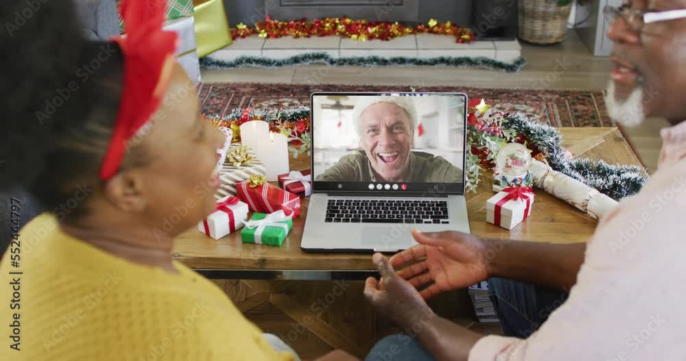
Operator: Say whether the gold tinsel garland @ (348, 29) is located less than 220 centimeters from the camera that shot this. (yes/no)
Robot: No
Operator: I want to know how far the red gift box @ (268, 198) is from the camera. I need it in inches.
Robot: Roughly 88.8 inches from the viewpoint.
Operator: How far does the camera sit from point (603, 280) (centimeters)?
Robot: Around 167.6 centimeters.
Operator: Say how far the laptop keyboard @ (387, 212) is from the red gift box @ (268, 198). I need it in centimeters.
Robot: My estimate is 25.8 centimeters.
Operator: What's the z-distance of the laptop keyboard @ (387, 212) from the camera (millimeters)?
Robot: Estimated at 2245 millimeters.
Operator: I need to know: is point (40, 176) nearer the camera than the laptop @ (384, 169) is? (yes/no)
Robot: Yes
